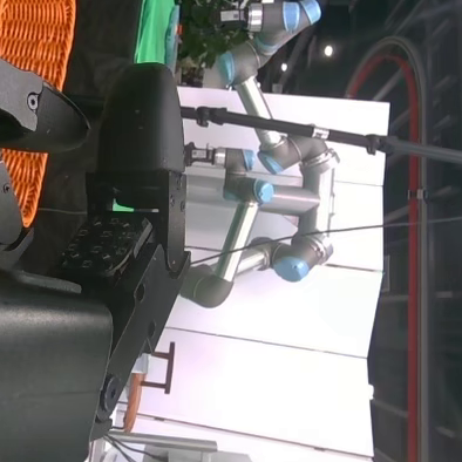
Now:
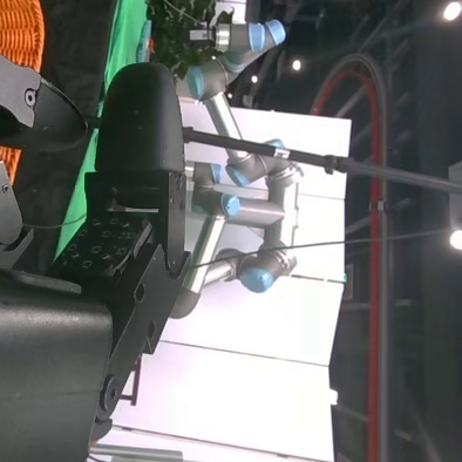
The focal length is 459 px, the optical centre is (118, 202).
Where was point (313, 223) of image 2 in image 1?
[350, 210]
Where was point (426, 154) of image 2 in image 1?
out of view
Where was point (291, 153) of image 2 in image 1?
[330, 132]
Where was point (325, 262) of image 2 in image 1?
[362, 251]
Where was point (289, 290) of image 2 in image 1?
[325, 279]
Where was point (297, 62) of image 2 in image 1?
[329, 48]
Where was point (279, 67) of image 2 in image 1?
[310, 53]
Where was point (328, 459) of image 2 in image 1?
[367, 453]
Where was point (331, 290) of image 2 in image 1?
[368, 279]
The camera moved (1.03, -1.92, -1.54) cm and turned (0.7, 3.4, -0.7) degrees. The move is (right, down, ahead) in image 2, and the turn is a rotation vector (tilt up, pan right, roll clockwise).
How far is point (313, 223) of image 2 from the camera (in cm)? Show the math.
In image 1: (350, 210)
Lens distortion: small
Without the rotation = (350, 210) rotated by (-0.7, -3.4, 0.7) degrees = (317, 218)
Parallax in y = 218 - 223 = -5 px, too small to triangulate
Depth ≈ 188.9 cm
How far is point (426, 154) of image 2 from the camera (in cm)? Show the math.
In image 1: out of view, so can't triangulate
Depth ≈ 322.3 cm
